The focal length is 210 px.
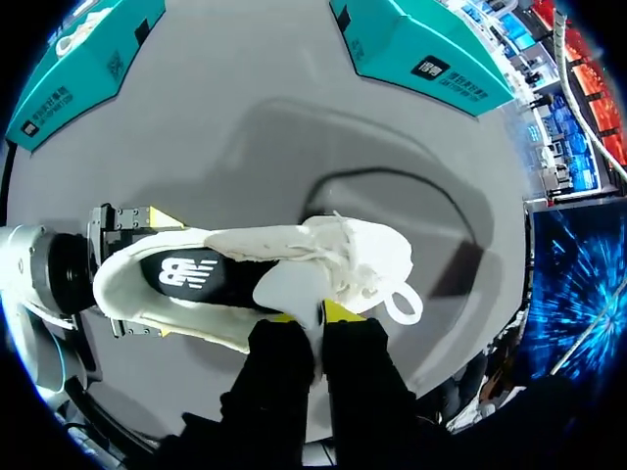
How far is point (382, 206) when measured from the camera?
262 millimetres

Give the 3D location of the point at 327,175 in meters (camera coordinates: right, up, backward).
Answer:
(0.011, 0.059, -0.243)

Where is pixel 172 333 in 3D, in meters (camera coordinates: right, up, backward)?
(-0.174, -0.129, -0.178)

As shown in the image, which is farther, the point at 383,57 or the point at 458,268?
the point at 458,268

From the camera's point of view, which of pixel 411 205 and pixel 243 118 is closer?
pixel 243 118

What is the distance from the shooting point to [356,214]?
0.25 m

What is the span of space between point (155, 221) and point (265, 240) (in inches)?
4.59

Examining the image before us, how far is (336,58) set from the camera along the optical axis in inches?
10.23

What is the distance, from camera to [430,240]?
0.931 ft

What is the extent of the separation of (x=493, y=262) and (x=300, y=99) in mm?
509

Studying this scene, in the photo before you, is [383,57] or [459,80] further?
[459,80]

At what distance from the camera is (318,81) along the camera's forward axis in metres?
0.25

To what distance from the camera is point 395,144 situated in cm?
27.5

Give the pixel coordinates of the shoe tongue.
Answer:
[292, 288]

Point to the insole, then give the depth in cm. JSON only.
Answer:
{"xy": [187, 271], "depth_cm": 15.5}

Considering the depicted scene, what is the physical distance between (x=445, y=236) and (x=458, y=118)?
27.5cm

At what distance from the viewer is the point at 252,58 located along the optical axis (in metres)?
0.22

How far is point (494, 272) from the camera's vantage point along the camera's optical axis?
34.9cm

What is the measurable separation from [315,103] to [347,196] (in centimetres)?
13.4
